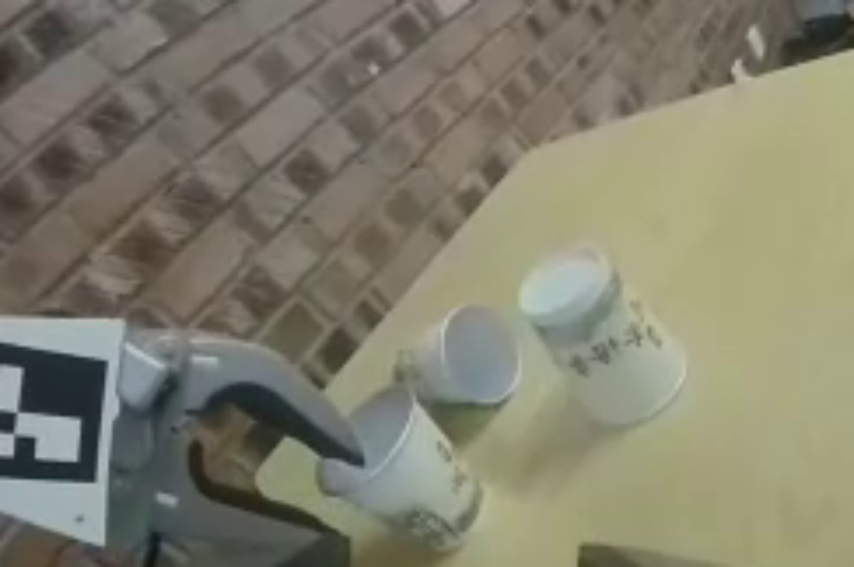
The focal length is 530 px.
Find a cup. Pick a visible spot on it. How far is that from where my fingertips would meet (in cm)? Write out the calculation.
Where the fingertips would meet: pixel (432, 531), depth: about 10.7 cm
Cup: pixel (624, 365), depth: about 27.8 cm
Ahead = object depth - fingertip depth = 27.8 - 10.7 = 17.1 cm
Right of the fingertips: about 9.3 cm
Down from the fingertips: about -0.8 cm
Distance = sqrt(ahead^2 + right^2 + down^2) = sqrt(17.1^2 + 9.3^2 + (-0.8)^2) = 19.5 cm
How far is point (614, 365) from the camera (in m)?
0.278
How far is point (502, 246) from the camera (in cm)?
60.0
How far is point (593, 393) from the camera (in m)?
0.290
